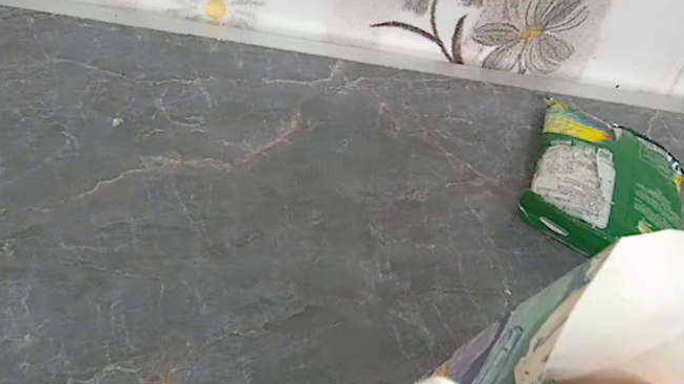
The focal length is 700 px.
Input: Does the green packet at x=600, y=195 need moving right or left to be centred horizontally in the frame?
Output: Left
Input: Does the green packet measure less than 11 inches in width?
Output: Yes
